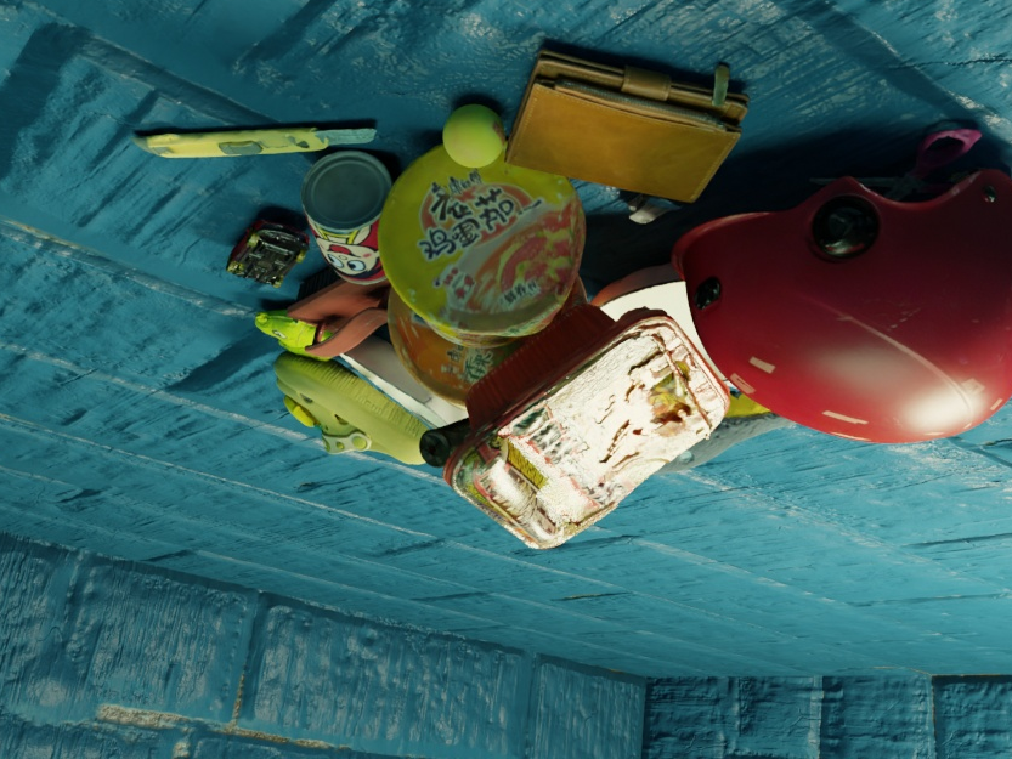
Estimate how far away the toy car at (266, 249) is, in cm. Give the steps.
Opposite edges: (239, 241), (303, 259)
Real span ≈ 5.5 cm
Span in the image = √((303 − 239)² + (259 − 241)²) = 66 px
Focal length ≈ 1110 px
Depth = focal length × real span / span in the image = 1110 × 5.5 / 66 = 92.5 cm
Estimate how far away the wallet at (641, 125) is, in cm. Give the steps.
Opposite edges: (523, 94), (737, 140)
Real span ≈ 13.5 cm
Span in the image = √((737 − 523)² + (140 − 94)²) = 219 px
Depth = focal length × real span / span in the image = 1110 × 13.5 / 219 = 68.4 cm
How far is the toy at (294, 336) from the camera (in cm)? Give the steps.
Opposite edges: (255, 317), (322, 340)
Real span ≈ 6.9 cm
Span in the image = √((322 − 255)² + (340 − 317)²) = 71 px
Depth = focal length × real span / span in the image = 1110 × 6.9 / 71 = 107.9 cm
